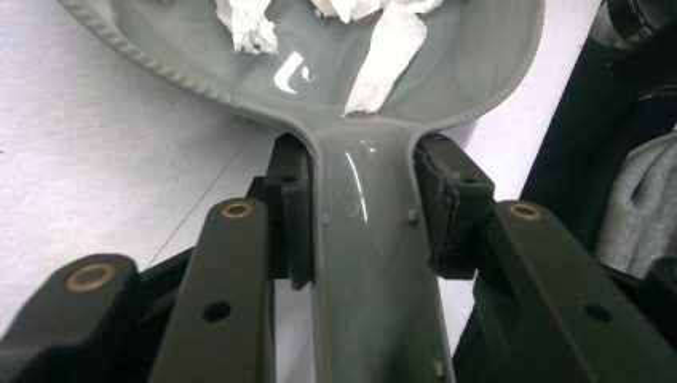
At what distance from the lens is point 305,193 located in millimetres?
81

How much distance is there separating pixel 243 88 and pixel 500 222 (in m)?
0.085

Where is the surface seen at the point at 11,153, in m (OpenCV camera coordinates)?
(-0.091, -0.011, 0.096)

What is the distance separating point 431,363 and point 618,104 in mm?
379

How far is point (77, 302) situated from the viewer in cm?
5.2

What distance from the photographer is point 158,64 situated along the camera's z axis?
81 mm

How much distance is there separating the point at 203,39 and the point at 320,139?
0.168ft

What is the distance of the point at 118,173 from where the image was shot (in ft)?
0.339

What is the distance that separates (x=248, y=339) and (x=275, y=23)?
106mm

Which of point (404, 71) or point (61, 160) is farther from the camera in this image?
point (404, 71)

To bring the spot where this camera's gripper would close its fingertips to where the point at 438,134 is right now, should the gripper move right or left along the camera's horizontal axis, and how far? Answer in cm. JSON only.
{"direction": "right", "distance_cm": 2.6}

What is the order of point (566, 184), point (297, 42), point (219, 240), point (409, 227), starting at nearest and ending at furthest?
1. point (219, 240)
2. point (409, 227)
3. point (297, 42)
4. point (566, 184)

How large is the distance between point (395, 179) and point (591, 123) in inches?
12.31

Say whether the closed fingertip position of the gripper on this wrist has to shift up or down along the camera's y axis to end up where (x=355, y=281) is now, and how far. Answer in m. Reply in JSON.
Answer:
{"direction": "down", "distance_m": 0.027}

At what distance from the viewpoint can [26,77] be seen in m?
0.100

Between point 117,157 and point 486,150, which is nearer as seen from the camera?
point 117,157

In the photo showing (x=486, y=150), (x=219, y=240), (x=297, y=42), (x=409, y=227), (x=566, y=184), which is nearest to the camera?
(x=219, y=240)

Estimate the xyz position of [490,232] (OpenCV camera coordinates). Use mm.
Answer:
(34, 9, 78)

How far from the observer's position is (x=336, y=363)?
0.077 meters

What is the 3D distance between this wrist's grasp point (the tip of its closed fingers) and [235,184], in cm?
3.9

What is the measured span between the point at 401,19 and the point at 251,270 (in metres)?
0.115

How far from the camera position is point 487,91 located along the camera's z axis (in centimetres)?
12.1

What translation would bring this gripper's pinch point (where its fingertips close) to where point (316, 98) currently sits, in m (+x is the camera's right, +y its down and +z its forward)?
(-0.012, -0.028, 0.012)

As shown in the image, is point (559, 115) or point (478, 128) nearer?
point (478, 128)

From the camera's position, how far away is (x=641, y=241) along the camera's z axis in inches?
9.67

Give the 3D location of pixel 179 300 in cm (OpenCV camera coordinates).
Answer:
(-2.5, 1.7, 5.4)

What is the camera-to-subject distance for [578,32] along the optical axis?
0.618 feet
